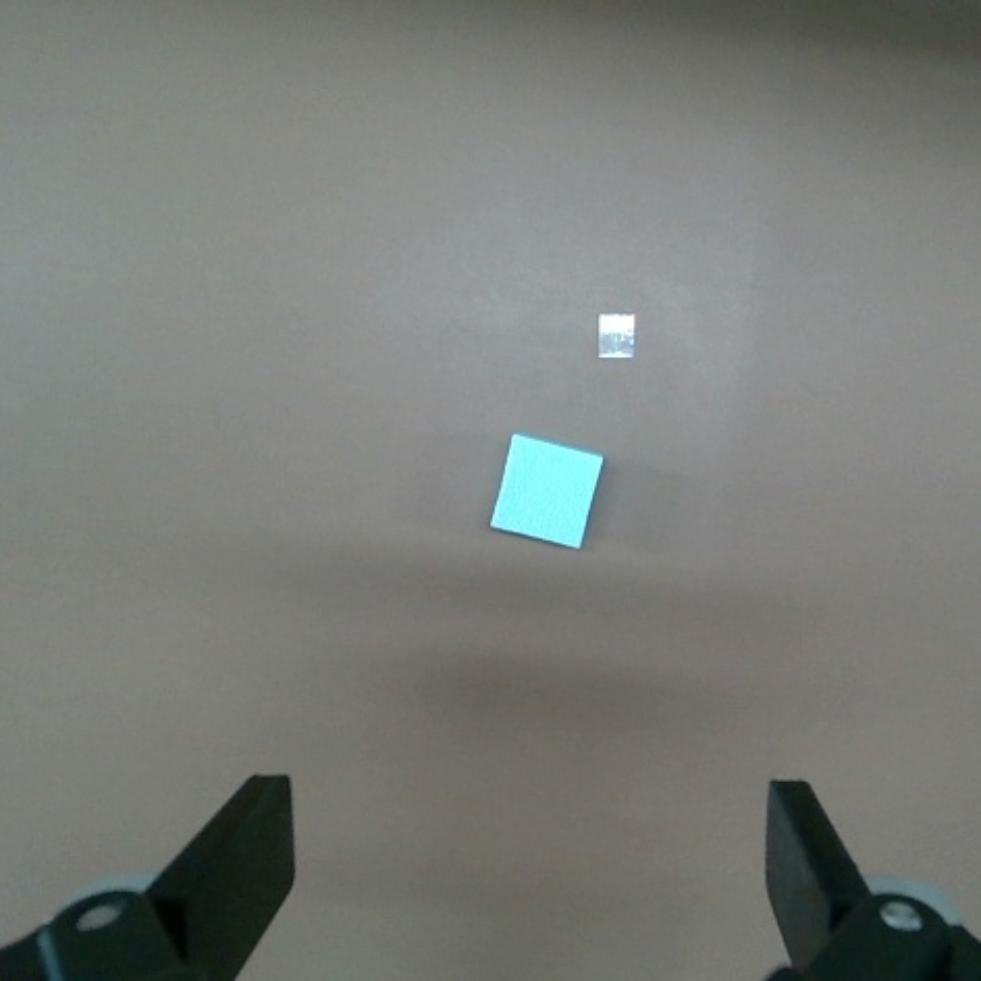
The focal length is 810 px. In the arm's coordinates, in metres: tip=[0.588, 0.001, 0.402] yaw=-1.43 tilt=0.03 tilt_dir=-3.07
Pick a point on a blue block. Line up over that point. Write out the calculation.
Blue block: at (547, 487)
Going straight down, the gripper lands at: (570, 524)
Error right in the image ~ -0.014 m
Error up in the image ~ 0.024 m
Image right, in the arm's axes = (cos(yaw), sin(yaw)) = (cos(-1.43), sin(-1.43)) = (0.140, -0.990)
Image up, in the arm's axes = (-sin(yaw), cos(yaw)) = (0.990, 0.140)
Move = error right * image right + error up * image up = -0.014 * (0.140, -0.990) + 0.024 * (0.990, 0.140) = (0.022, 0.017) m
Target = tip + move = (0.588, 0.001) + (0.022, 0.017) = (0.610, 0.018) m
Distance to move = sqrt(0.022**2 + 0.017**2) = 0.028 m
Lined up before the move (within 0.02 m)? 0.028 >= 0.02, so no
